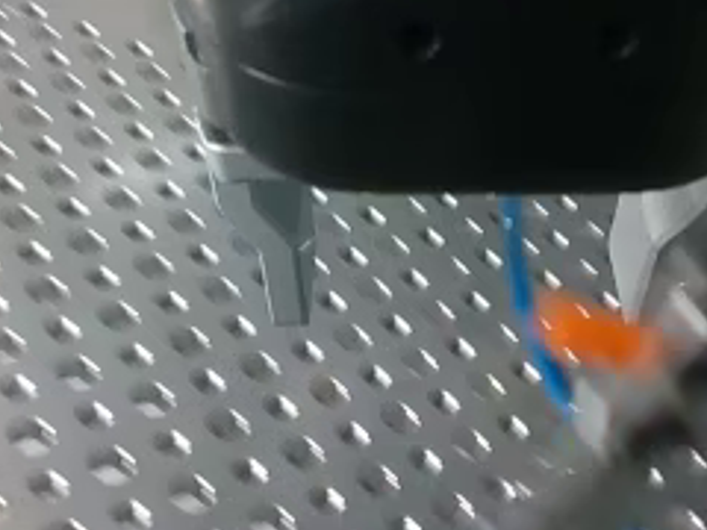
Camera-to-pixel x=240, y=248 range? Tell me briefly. Seen from the camera, pixel x=240, y=248 lies at a depth of 26.7cm.
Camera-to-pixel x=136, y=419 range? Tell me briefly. Seen from the camera, pixel x=136, y=419 lies at a depth of 22.2cm.
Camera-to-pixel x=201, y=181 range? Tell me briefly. Seen from the camera, pixel x=201, y=181 lies at a depth of 28.1cm.
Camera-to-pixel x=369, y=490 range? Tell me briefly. Seen from the camera, pixel x=369, y=490 lies at a depth of 22.0cm.
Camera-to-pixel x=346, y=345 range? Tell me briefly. Seen from the camera, pixel x=346, y=345 lies at a depth of 25.1cm.
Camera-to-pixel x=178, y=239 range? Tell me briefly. Seen from the camera, pixel x=178, y=239 lies at a depth of 26.3cm.
